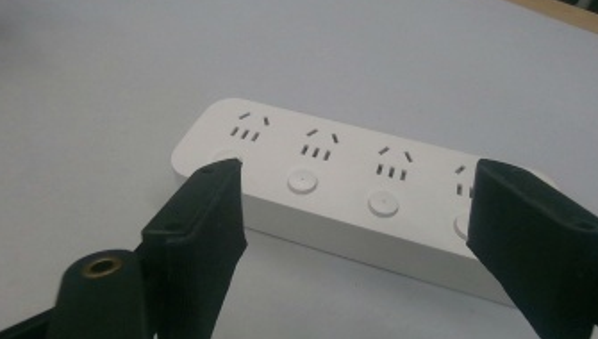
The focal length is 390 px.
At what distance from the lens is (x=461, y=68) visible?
0.325 metres

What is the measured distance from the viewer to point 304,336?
17.8 centimetres

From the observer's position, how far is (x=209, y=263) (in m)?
0.079

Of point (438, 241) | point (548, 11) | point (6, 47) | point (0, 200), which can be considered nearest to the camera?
point (438, 241)

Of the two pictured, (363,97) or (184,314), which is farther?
(363,97)

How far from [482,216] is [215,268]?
68 mm

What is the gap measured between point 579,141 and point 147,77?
1.065 ft

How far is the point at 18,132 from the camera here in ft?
0.852

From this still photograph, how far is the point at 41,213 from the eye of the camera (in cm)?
21.8

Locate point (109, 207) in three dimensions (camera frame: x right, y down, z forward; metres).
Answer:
(-0.106, 0.021, 0.222)

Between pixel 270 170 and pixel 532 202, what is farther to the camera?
pixel 270 170

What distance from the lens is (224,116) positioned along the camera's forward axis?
0.228 metres

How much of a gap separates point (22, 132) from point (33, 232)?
8.6 cm

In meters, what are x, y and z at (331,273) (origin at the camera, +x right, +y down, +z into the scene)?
(0.016, 0.053, 0.198)

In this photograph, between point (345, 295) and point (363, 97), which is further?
point (363, 97)

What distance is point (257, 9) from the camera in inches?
15.10

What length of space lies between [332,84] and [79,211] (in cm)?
19.3

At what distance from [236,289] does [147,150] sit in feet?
0.374

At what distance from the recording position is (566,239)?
0.070 metres

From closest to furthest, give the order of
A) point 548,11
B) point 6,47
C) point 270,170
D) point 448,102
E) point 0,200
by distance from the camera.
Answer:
point 270,170 < point 0,200 < point 448,102 < point 6,47 < point 548,11

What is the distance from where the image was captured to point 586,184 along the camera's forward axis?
24.2 cm

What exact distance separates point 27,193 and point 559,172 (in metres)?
0.329

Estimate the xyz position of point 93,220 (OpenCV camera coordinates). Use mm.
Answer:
(-112, 28, 216)
